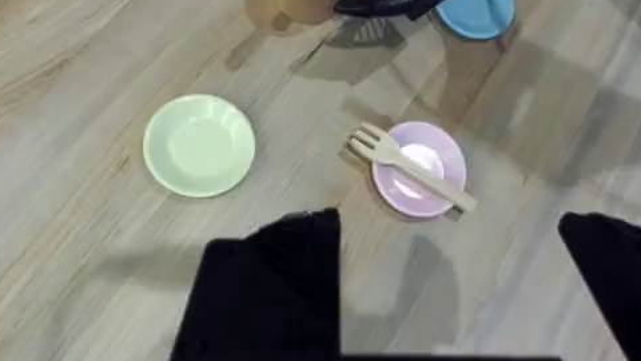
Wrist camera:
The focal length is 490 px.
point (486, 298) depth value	38.2 cm
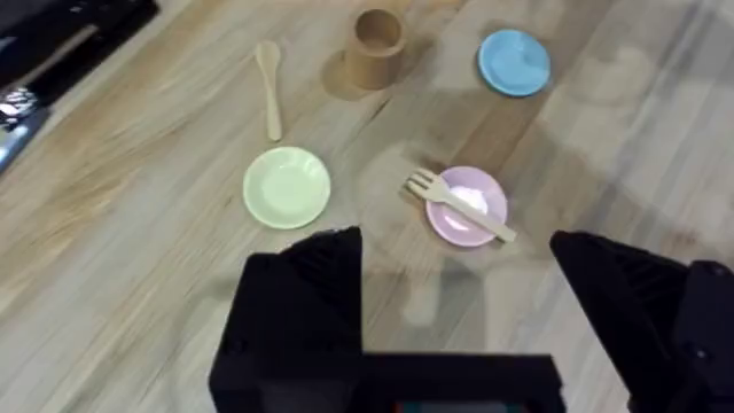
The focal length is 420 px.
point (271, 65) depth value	42.8 cm
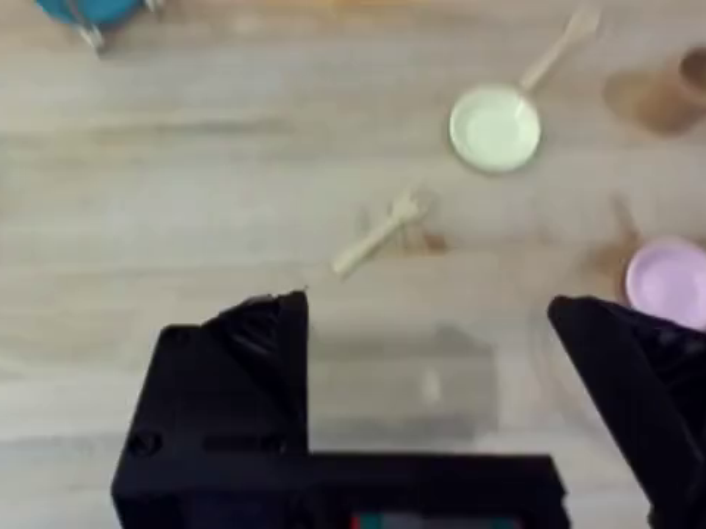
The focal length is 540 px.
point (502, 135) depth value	49.3 cm
